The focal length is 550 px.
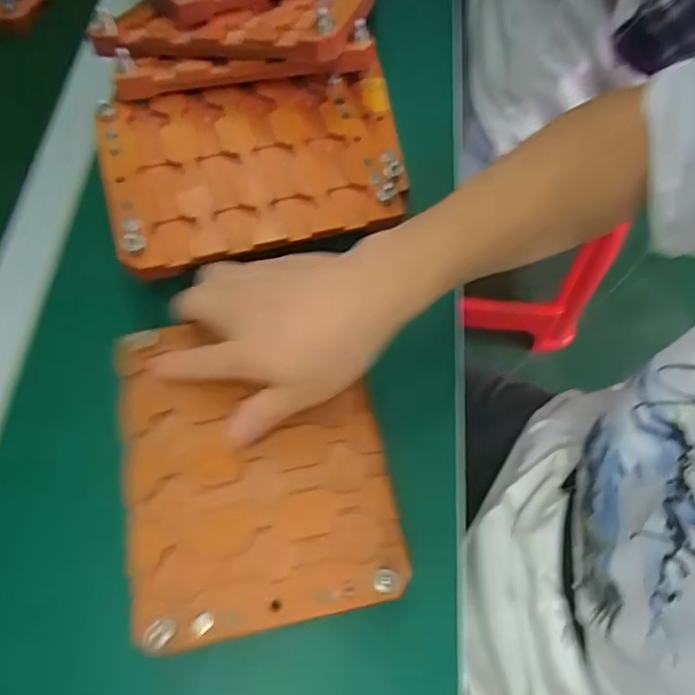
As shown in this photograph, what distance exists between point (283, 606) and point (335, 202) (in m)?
0.26

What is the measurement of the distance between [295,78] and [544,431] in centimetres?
33.9

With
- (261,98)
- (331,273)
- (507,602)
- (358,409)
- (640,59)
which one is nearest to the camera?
(331,273)

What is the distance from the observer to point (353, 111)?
17.18 inches

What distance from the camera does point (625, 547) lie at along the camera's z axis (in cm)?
31.7

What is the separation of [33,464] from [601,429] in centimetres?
36.2

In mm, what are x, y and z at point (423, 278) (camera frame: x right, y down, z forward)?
(41, -37, 297)

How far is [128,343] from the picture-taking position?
35.5cm

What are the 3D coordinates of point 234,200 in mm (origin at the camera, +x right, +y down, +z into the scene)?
(-78, -101, 379)

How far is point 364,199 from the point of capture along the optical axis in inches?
15.33

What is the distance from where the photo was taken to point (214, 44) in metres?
0.39

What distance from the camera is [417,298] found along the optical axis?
0.30m

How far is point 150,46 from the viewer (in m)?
0.40

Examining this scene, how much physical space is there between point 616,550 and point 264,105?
0.39 m

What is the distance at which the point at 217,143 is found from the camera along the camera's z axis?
1.303 feet

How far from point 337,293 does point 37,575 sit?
0.25m

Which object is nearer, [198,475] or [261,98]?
[198,475]

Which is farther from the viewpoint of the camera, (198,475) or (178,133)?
(178,133)

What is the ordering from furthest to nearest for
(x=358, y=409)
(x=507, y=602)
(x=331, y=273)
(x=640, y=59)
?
1. (x=640, y=59)
2. (x=507, y=602)
3. (x=358, y=409)
4. (x=331, y=273)

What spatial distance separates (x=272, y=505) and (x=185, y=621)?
0.07m

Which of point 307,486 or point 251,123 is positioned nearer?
point 307,486

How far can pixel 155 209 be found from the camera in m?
0.37

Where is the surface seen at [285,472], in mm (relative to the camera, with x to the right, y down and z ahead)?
(-37, 74, 329)
